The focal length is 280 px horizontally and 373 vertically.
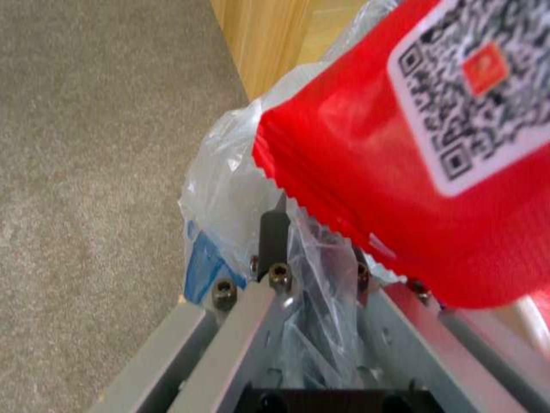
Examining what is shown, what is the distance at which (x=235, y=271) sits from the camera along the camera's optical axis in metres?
0.138

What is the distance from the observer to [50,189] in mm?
415

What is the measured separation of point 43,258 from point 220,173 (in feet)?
1.258

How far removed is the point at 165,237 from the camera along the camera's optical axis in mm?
444

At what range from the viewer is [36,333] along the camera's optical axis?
356 mm

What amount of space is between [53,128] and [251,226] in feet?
1.563

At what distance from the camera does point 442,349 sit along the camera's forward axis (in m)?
0.069

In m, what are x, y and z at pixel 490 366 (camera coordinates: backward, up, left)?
(-0.070, -0.030, -0.055)

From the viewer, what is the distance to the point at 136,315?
0.396 metres

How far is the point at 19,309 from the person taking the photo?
14.13 inches

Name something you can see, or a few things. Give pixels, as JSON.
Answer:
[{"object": "wrapper", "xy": [424, 171]}]

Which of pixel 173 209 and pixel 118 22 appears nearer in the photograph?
pixel 173 209

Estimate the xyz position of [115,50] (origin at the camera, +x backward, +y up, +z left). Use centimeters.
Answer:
(-53.3, 22.8, 30.6)

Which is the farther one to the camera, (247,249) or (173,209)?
(173,209)

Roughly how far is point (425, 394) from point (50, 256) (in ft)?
1.561

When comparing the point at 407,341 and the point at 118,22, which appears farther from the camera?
the point at 118,22

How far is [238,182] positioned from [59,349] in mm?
369

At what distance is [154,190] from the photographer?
0.464m
